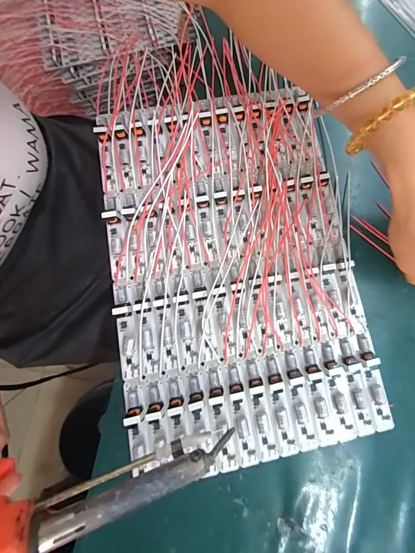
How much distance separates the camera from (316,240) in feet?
0.78

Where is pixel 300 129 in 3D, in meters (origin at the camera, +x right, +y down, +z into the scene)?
(0.088, -0.140, 0.241)

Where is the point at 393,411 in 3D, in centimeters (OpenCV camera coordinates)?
(14.7, 9.9, 22.7)

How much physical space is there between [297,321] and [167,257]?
118 mm

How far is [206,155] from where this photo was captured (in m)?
0.25

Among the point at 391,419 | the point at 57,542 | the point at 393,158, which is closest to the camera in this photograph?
the point at 393,158

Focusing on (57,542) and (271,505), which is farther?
(271,505)

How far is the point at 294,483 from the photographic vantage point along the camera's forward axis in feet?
0.78

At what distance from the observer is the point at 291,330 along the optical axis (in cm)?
23.8

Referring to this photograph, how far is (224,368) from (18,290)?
0.809 ft

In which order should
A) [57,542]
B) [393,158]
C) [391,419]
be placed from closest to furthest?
[393,158] → [57,542] → [391,419]

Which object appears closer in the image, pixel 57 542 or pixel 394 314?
pixel 57 542

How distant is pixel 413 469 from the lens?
0.23 meters

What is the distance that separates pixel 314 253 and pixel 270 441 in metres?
0.15

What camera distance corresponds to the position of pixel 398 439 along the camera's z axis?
0.23 metres

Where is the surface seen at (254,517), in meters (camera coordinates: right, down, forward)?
(0.040, 0.166, 0.242)

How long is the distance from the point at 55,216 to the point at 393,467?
0.38m

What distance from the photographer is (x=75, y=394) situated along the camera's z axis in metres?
0.99

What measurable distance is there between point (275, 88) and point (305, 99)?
0.03m

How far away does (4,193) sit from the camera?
24.9 cm

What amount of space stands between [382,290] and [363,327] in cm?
3.5

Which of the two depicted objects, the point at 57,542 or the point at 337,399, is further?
the point at 337,399

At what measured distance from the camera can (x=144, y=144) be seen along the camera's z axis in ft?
0.83
